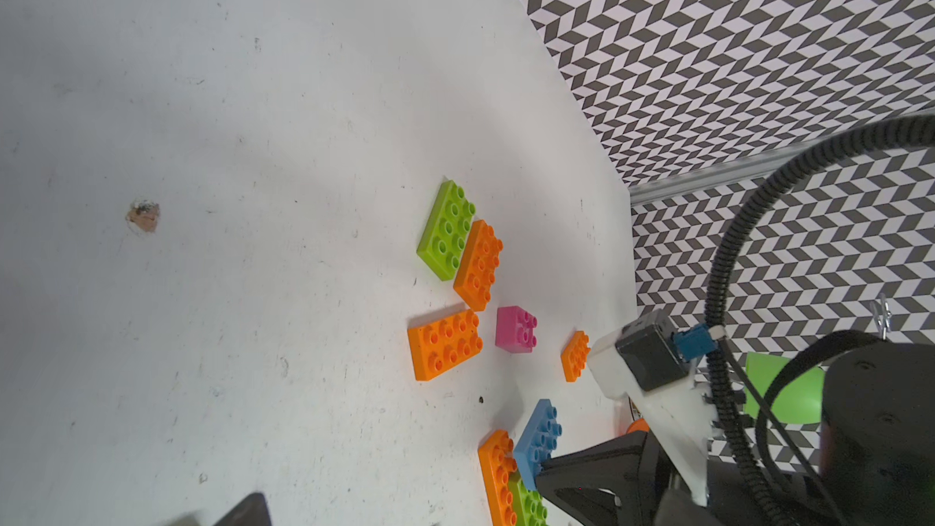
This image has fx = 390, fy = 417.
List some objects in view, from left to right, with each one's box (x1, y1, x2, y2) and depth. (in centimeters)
- orange toy brick: [408, 310, 483, 381], 25.4 cm
- green toy brick: [417, 181, 476, 281], 26.6 cm
- orange toy brick: [454, 220, 503, 311], 29.4 cm
- pink toy brick: [495, 306, 537, 354], 32.5 cm
- orange toy brick: [561, 331, 590, 382], 45.2 cm

